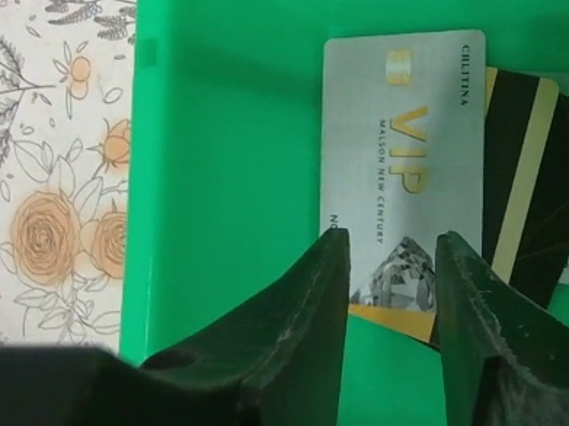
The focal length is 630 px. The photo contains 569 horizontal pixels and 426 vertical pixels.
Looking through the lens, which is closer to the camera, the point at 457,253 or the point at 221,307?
the point at 457,253

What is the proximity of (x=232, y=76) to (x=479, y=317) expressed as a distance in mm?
107

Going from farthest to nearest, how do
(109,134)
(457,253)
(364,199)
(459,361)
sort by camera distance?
(109,134) → (364,199) → (457,253) → (459,361)

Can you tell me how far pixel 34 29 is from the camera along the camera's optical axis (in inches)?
11.20

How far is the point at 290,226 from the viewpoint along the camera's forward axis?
0.200 meters

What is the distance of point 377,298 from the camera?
200mm

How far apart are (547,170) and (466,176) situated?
2.5 cm

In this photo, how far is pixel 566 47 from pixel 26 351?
6.77 inches

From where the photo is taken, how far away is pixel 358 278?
8.01 inches

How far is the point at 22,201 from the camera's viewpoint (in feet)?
0.948

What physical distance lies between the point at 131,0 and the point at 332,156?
11.1 cm

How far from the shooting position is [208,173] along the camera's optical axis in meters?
0.169

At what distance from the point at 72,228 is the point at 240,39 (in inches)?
5.35

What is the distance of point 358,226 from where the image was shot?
20.4 cm

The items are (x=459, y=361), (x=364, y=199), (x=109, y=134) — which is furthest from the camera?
(x=109, y=134)

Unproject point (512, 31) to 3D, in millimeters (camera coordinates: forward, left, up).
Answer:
(177, -68, 54)

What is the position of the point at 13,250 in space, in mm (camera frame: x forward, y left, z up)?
(292, 113, -15)

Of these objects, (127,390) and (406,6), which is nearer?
(127,390)

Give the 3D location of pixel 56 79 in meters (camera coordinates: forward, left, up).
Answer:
(0.278, 0.093, 0.056)

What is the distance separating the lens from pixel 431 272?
0.629 feet

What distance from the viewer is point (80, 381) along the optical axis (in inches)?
1.43

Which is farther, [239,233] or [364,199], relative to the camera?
[364,199]

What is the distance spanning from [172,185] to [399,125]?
0.254ft
